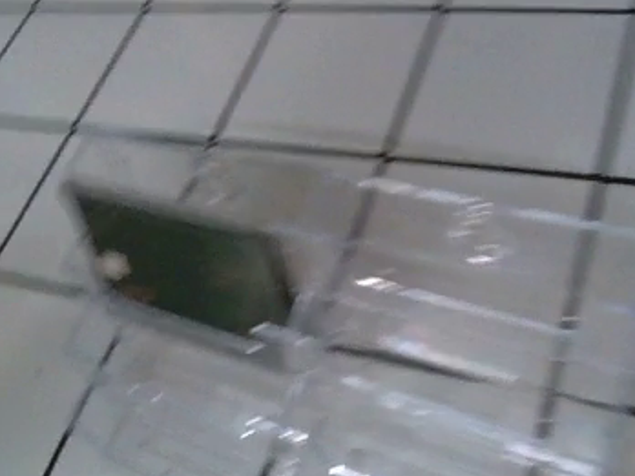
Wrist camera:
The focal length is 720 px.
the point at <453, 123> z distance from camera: 34.7 centimetres
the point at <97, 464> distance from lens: 30.6 centimetres
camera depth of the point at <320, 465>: 27.4 centimetres
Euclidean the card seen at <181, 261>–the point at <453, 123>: 16.2 centimetres
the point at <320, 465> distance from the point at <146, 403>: 8.8 centimetres
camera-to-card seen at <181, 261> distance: 24.8 centimetres
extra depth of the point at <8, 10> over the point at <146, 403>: 21.9 centimetres
